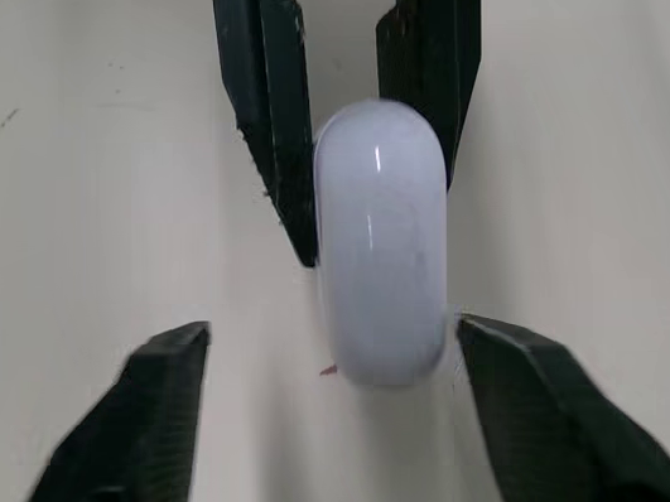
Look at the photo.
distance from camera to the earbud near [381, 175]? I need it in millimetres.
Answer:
About 82 mm from the camera.
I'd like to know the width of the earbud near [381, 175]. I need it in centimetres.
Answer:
Probably around 2.2 cm.
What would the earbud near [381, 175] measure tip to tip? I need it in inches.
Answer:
I make the earbud near [381, 175] about 2.0 in.
